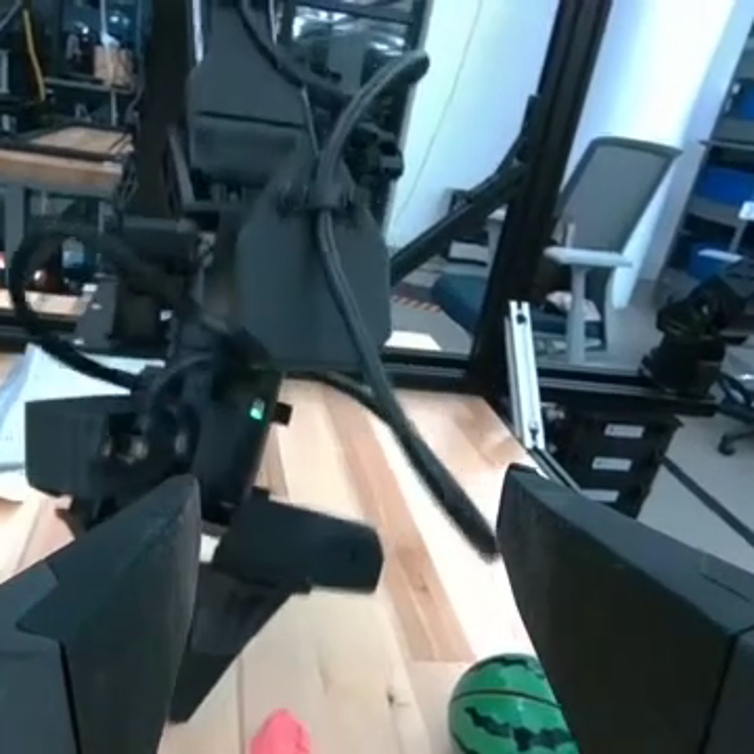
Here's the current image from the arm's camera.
From where the picture was taken, the ball at column 507, row 721 is about 27.6 centimetres away.
Compared with the fingertips, the ball at column 507, row 721 sits off to the side by 8.1 centimetres to the right.
To aim directly at the ball at column 507, row 721, the end effector must shift, in its own camera frame, down.
